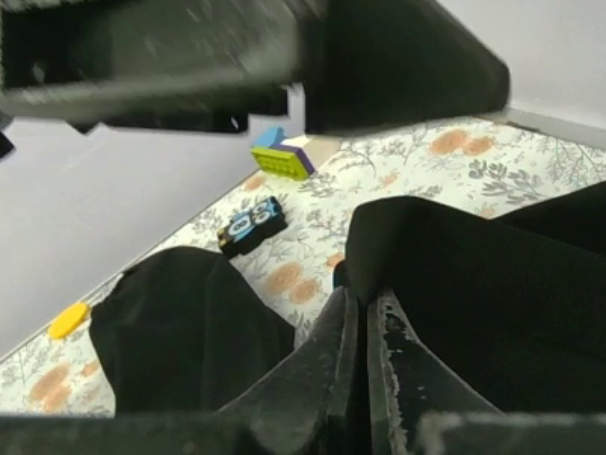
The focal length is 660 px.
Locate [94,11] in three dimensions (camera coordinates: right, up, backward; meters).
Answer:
(-0.045, 0.048, -0.148)

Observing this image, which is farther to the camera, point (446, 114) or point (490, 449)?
point (446, 114)

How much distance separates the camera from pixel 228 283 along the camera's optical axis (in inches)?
20.56

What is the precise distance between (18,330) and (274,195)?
39.8 cm

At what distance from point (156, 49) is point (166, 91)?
10mm

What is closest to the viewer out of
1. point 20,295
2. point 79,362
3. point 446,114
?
point 446,114

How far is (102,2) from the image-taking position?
145mm

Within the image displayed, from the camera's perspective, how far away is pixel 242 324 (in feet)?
1.546

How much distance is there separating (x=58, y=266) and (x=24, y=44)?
758 mm

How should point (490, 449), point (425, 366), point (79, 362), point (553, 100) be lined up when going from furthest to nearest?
point (79, 362) > point (553, 100) > point (425, 366) > point (490, 449)

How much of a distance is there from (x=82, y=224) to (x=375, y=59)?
73.8cm

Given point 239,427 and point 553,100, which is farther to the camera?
point 553,100

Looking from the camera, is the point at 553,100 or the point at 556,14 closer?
the point at 556,14

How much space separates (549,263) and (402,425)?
0.387 feet

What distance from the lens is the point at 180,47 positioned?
0.424 feet

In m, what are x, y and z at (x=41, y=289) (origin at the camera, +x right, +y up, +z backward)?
(-0.329, -0.079, -0.863)

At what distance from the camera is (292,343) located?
48.0 cm

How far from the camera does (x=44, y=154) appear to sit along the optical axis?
81.4 cm

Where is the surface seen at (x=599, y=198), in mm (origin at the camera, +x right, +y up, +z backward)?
(120, 12, -253)

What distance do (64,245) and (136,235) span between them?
88 mm

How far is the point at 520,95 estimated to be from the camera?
0.596 meters

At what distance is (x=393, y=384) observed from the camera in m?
0.088

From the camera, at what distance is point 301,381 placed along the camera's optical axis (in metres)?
0.091
